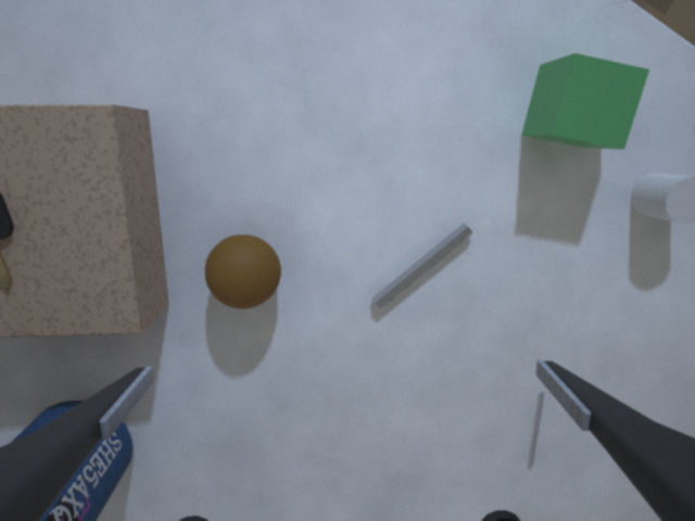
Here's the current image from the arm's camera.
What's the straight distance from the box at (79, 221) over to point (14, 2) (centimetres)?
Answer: As the crow flies, the box at (79, 221) to point (14, 2) is 12.7 cm.
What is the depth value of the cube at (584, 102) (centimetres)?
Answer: The z-distance from the camera to the cube at (584, 102) is 24.3 cm.
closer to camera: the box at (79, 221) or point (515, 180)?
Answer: Looking at the box at (79, 221) and point (515, 180), the camera sits closer to the box at (79, 221).
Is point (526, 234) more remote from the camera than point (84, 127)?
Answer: Yes.
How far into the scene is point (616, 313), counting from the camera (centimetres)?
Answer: Relative to the camera, point (616, 313) sits at a depth of 31.6 cm.
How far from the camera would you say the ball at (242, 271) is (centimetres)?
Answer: The ball at (242, 271) appears at a camera distance of 25.4 cm.
